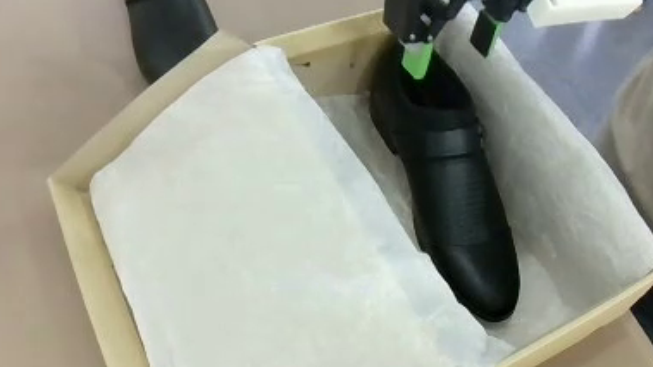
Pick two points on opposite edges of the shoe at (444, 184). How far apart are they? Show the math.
Real size ≈ 7.1 cm
Opposite edges: (412, 196), (488, 168)
Apparent size = √((488 - 412)² + (196 - 168)²) = 81 px
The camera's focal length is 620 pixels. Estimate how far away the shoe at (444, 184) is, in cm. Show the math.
Distance from the camera = focal length · real size / apparent size = 620 · 7.1 / 81 = 54.3 cm
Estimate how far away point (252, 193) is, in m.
0.469
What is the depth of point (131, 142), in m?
0.534
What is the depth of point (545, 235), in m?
0.550
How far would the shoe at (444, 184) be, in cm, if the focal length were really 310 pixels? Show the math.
Distance from the camera = focal length · real size / apparent size = 310 · 7.1 / 81 = 27.2 cm
